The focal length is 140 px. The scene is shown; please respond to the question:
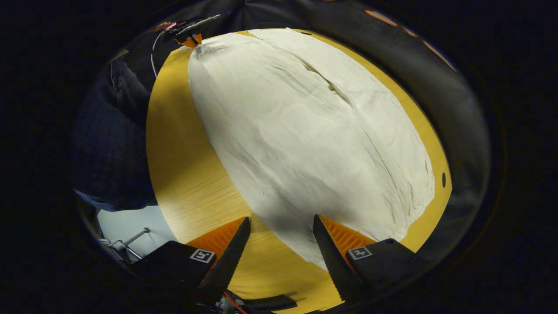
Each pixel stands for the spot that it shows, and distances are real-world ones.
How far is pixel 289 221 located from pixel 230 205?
0.234ft

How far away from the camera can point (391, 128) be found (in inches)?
7.22

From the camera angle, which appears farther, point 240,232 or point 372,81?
point 372,81

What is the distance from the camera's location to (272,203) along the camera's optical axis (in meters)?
0.15

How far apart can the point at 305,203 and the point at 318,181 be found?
3.3 cm

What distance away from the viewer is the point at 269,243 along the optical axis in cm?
14.3

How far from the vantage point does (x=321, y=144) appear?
0.533ft

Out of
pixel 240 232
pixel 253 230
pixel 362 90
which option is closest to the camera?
pixel 240 232

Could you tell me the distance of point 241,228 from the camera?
0.371 ft

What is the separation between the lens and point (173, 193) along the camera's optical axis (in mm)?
143

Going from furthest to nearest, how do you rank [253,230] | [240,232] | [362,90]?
[362,90] → [253,230] → [240,232]

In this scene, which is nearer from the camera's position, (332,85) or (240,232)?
(240,232)

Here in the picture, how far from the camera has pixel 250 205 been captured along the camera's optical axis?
0.15m

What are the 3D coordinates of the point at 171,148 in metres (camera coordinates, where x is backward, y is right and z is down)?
(-0.157, -0.157, -0.019)

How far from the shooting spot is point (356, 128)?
0.17 metres

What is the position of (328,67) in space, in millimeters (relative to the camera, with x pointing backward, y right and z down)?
(-208, 98, -212)

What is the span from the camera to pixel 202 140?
0.535 ft

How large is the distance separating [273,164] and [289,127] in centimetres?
5.4

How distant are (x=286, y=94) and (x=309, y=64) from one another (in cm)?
11.6

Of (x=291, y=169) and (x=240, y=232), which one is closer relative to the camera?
(x=240, y=232)

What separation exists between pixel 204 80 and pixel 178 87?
6.8cm

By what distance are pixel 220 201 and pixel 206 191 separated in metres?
0.02

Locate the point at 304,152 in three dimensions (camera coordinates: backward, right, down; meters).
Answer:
(-0.159, 0.029, -0.011)
